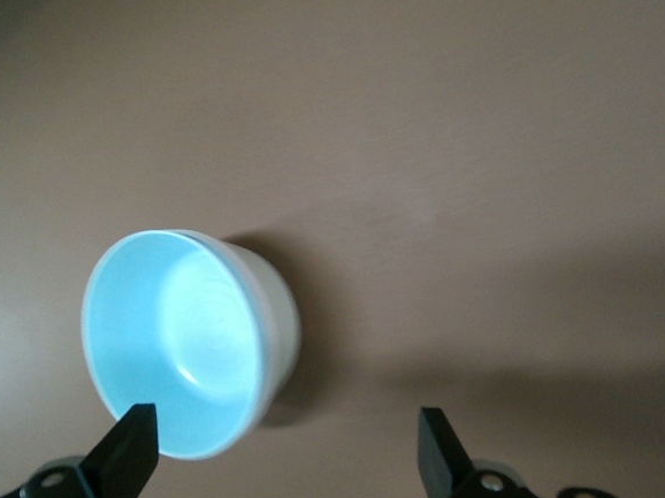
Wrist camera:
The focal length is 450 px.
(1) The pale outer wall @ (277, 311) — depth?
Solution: About 241 mm
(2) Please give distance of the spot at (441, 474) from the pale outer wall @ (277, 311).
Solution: About 138 mm
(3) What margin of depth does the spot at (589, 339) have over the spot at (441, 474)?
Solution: About 85 mm
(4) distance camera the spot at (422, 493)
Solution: About 238 mm
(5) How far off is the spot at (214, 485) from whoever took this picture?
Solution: About 297 mm
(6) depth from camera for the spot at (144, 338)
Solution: About 273 mm
